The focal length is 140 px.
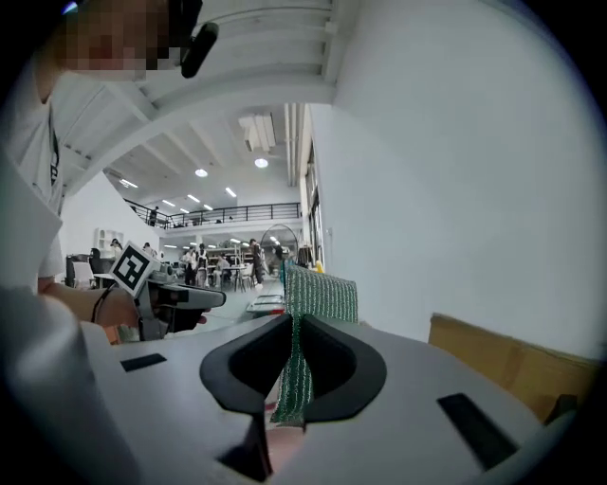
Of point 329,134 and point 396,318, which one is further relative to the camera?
point 329,134

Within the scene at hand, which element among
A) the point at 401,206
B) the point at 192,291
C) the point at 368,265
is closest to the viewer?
the point at 192,291

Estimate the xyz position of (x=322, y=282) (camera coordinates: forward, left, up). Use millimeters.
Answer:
(122, -18, -35)

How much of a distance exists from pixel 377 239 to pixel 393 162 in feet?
1.349

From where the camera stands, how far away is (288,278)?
0.121 meters

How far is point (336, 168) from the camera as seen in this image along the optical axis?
1.412m

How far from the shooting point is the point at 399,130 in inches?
18.11

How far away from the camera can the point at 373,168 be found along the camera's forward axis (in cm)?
73.3

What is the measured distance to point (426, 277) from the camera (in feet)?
1.380

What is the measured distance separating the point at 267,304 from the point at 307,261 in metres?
3.413

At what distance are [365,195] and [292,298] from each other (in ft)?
3.063

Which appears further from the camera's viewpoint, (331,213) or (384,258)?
(331,213)

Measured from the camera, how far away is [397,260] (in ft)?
1.938

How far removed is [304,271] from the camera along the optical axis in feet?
0.409

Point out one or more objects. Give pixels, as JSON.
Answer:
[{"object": "green mesh scrubber", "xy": [318, 293]}]

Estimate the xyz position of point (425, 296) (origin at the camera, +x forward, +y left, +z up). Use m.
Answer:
(0.415, -0.453, -0.198)

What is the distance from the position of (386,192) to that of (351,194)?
0.474 metres

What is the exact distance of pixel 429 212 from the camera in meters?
0.405
